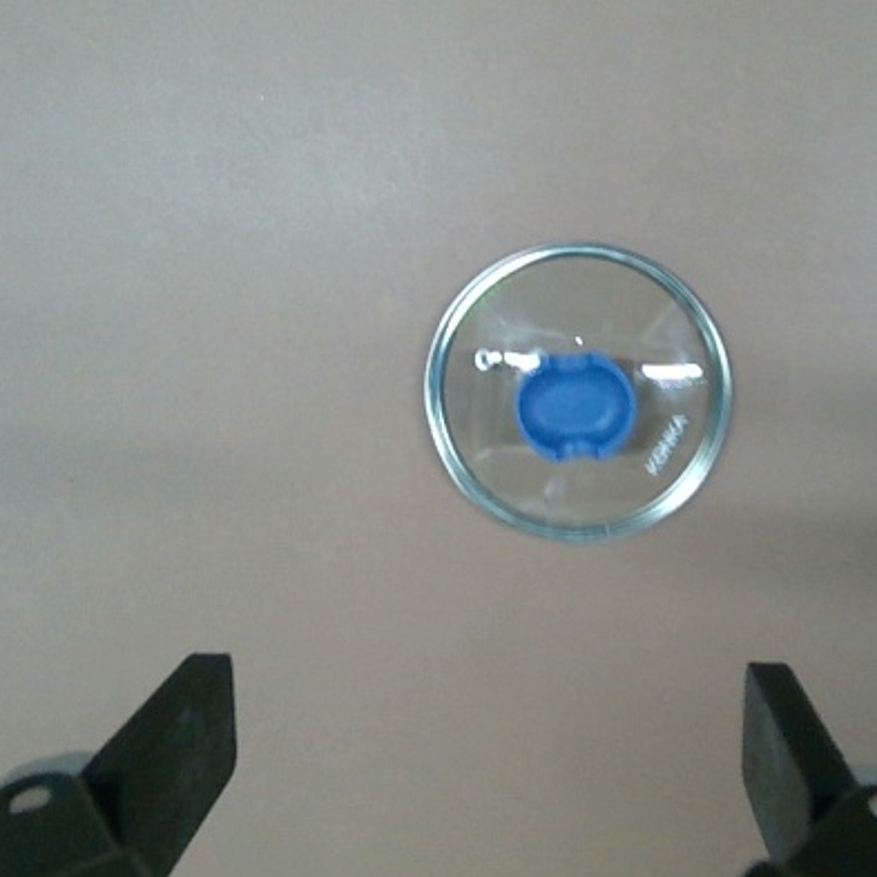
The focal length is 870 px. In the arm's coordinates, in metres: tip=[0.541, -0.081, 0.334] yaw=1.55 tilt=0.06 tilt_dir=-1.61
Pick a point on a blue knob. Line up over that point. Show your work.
Blue knob: at (574, 407)
Going straight down, the gripper lands at: (561, 456)
Offset right in the image ≈ 0.007 m
Offset up in the image ≈ 0.025 m
Image right, in the arm's axes = (cos(yaw), sin(yaw)) = (cos(1.55), sin(1.55)) = (0.021, 1.000)
Image up, in the arm's axes = (-sin(yaw), cos(yaw)) = (-1.000, 0.021)
Move = offset right × image right + offset up × image up = 0.007 × (0.021, 1.000) + 0.025 × (-1.000, 0.021) = (-0.025, 0.008) m
Target = tip + move = (0.541, -0.081) + (-0.025, 0.008) = (0.516, -0.073) m
Length of the move = √((-0.025)² + 0.008²) = 0.026 m
Lined up before moving (within 0.02 m)? 0.026 ≥ 0.02, so no
